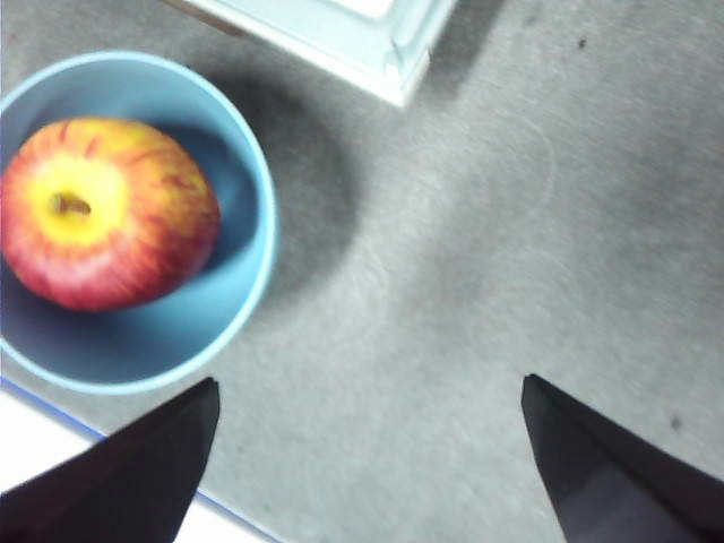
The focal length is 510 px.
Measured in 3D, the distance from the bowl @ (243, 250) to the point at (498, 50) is 14.3 cm.
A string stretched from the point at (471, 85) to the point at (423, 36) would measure 5.0 cm.
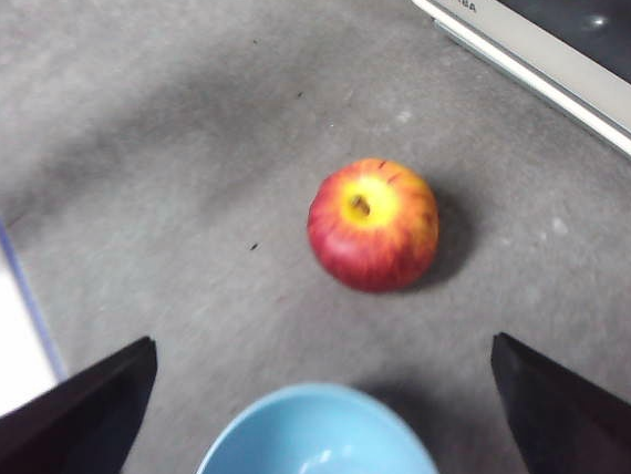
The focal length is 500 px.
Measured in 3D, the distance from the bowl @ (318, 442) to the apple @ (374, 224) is 11.8 cm.
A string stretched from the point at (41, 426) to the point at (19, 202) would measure 39.6 cm.
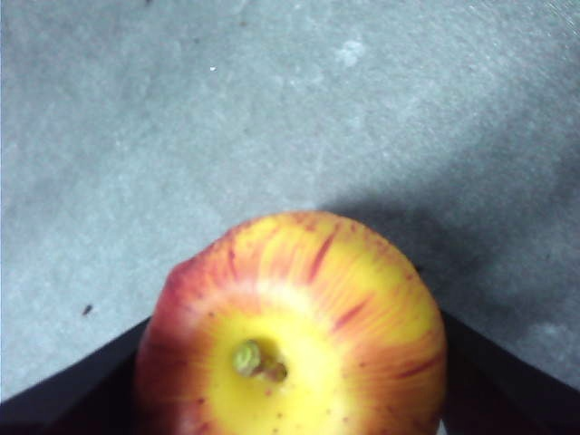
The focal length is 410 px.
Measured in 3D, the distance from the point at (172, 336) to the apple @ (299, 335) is 2.5 cm.
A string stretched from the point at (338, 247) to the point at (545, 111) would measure 9.1 cm.
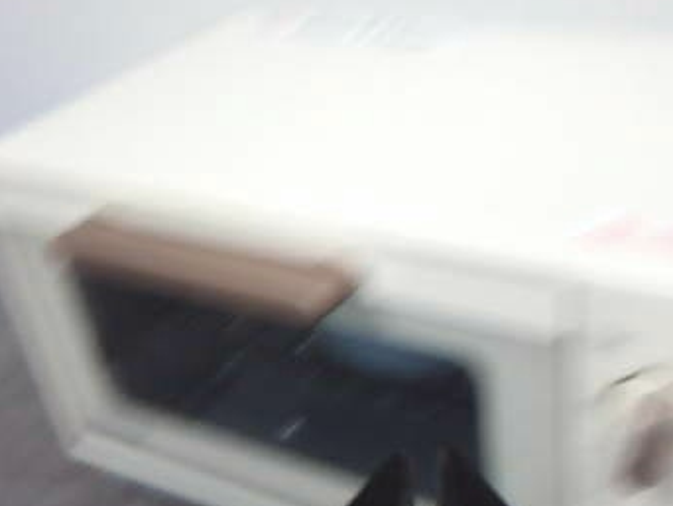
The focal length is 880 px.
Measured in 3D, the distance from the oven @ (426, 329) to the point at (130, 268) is 11.9 cm.
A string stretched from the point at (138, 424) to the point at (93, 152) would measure 14.8 cm.
